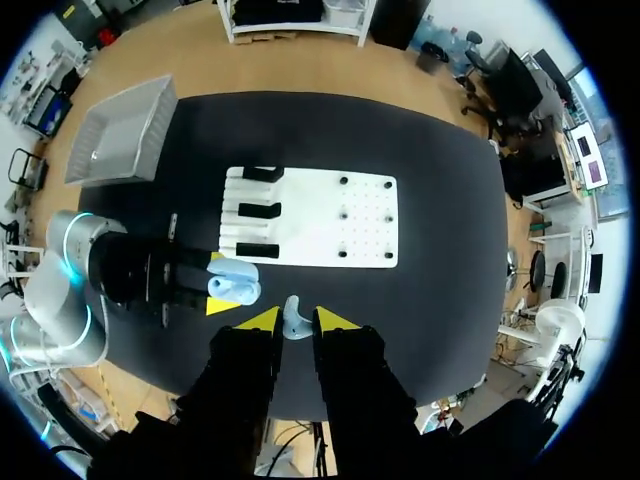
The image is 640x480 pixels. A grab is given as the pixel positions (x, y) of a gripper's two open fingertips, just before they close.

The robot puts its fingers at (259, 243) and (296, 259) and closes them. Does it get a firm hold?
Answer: No

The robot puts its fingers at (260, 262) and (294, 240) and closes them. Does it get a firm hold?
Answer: No

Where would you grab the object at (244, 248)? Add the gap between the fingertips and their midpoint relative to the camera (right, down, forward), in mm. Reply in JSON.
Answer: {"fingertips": [[259, 263], [260, 237]], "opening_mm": 40, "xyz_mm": [-72, 27, 324]}

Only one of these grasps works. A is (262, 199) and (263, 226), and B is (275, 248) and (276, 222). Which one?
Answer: A

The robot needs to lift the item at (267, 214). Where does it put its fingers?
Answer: [[261, 226], [263, 200]]

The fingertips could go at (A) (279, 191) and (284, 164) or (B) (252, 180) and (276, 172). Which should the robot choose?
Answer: A

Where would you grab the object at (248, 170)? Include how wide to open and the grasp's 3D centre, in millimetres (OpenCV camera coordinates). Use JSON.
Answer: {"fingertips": [[262, 188], [266, 165]], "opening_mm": 41, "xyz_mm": [-67, -92, 330]}

